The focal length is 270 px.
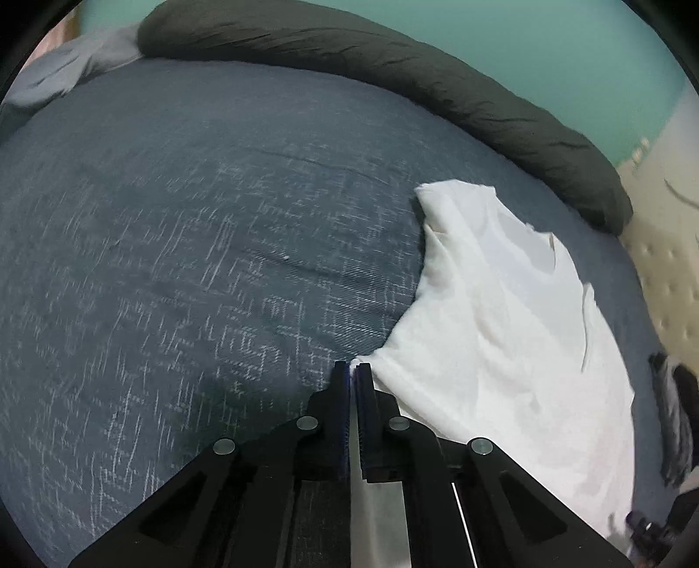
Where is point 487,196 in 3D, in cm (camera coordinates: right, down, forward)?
(16.3, -12.9, 27.4)

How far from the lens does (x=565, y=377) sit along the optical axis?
0.18 m

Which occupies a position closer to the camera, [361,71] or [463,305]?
[463,305]

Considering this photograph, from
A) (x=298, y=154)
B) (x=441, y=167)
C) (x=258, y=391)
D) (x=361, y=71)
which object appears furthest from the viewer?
(x=361, y=71)

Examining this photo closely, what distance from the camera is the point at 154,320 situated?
0.12m

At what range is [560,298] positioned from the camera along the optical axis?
241 millimetres

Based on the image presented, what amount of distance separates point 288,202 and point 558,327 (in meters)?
0.27

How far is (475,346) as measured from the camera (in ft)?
0.52

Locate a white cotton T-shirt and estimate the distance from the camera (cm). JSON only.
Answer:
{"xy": [494, 332], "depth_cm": 16.8}

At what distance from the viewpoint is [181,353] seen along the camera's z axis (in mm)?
114

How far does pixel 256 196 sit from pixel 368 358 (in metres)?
0.14

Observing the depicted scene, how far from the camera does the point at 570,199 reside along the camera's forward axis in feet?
1.96

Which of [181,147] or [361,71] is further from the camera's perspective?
[361,71]

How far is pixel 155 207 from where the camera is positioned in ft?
0.49

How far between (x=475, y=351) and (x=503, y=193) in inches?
12.67

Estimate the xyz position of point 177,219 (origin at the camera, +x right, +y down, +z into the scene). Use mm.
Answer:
(-117, -57, 150)

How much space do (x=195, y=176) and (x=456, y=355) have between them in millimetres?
228

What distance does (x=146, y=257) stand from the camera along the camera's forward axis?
0.13 metres
